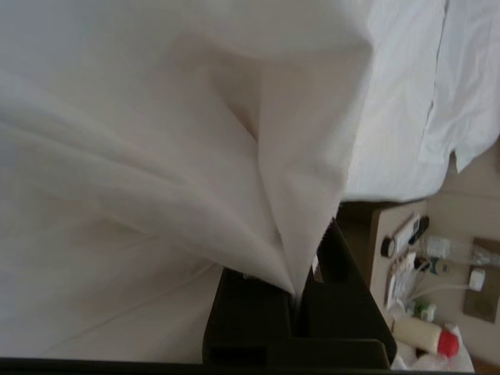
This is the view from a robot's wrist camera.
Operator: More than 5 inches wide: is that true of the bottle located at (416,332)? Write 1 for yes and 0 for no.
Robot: 0
